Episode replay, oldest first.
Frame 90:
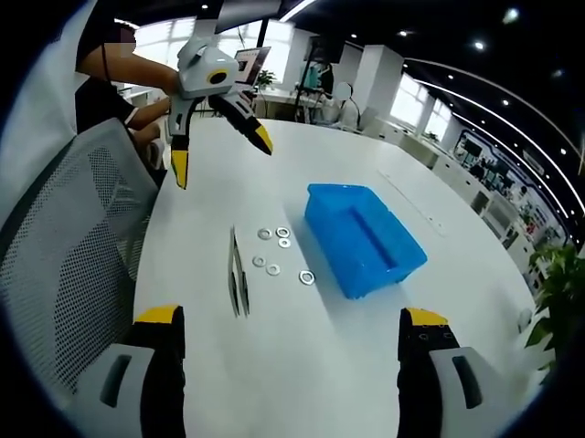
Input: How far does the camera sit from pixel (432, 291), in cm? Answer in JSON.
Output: {"answer_cm": 23.7}
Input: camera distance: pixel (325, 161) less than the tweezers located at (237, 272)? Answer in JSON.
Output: {"answer": false}
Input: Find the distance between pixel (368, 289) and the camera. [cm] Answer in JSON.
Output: {"answer_cm": 18.7}
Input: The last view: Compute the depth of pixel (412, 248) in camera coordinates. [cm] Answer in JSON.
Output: {"answer_cm": 23.3}
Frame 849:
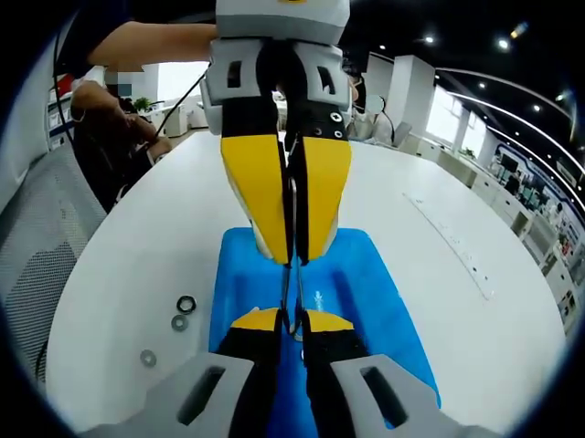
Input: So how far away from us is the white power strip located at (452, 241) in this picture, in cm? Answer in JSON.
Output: {"answer_cm": 26.2}
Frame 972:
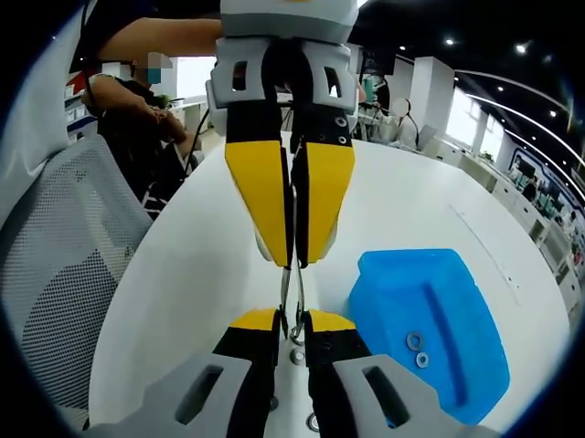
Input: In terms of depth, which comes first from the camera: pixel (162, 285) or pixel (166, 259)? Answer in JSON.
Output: {"answer": "pixel (162, 285)"}
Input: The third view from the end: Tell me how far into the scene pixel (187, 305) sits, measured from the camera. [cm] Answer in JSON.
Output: {"answer_cm": 16.1}
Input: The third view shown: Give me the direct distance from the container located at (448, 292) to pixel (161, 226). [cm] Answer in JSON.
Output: {"answer_cm": 35.0}
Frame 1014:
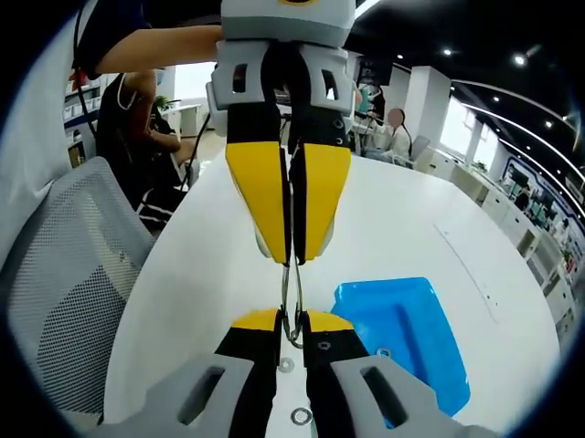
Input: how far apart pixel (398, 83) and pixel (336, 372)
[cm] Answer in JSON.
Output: {"answer_cm": 506.5}
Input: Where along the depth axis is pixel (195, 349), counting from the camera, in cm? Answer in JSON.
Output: {"answer_cm": 14.0}
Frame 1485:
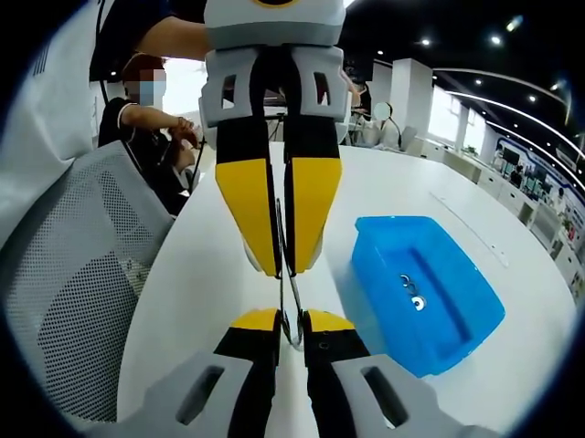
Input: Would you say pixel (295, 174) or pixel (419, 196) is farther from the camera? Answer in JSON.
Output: {"answer": "pixel (419, 196)"}
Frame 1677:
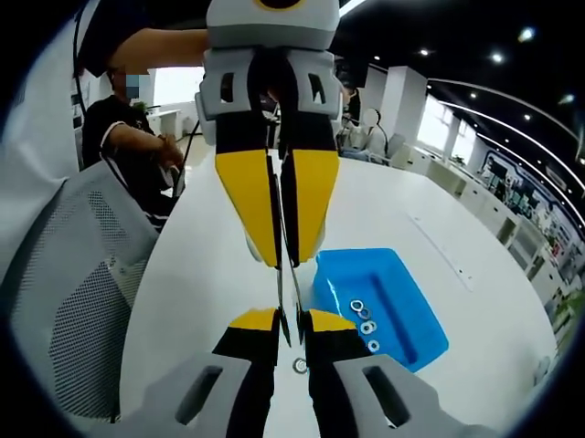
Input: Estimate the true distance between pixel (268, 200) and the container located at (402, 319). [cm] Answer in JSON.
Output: {"answer_cm": 24.5}
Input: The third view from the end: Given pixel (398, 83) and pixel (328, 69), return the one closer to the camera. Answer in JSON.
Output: {"answer": "pixel (328, 69)"}
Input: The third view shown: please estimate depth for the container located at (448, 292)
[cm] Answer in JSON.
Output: {"answer_cm": 14.3}
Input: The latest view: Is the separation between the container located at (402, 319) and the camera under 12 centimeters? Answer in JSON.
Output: {"answer": false}
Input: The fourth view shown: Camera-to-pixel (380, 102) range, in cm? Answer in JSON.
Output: {"answer_cm": 206.0}
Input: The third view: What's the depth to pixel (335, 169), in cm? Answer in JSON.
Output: {"answer_cm": 7.1}
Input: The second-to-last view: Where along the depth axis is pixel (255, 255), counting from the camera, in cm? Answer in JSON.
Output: {"answer_cm": 7.2}
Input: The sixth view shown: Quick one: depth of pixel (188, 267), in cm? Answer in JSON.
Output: {"answer_cm": 23.5}
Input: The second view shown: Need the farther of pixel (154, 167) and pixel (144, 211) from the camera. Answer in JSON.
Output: {"answer": "pixel (154, 167)"}
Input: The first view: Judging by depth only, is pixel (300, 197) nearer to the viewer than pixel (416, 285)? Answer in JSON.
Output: {"answer": false}
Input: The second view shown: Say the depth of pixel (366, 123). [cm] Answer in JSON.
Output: {"answer_cm": 200.4}
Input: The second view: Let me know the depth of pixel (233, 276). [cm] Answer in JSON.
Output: {"answer_cm": 15.4}
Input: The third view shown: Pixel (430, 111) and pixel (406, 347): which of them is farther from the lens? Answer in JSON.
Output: {"answer": "pixel (430, 111)"}
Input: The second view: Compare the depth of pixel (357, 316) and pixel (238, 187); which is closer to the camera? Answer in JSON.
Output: {"answer": "pixel (238, 187)"}
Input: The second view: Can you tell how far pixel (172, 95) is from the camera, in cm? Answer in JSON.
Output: {"answer_cm": 304.6}
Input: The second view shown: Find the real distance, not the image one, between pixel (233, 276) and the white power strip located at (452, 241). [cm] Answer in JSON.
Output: {"answer_cm": 35.6}
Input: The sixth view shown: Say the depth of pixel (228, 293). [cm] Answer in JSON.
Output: {"answer_cm": 21.8}
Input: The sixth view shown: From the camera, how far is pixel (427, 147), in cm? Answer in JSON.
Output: {"answer_cm": 379.2}
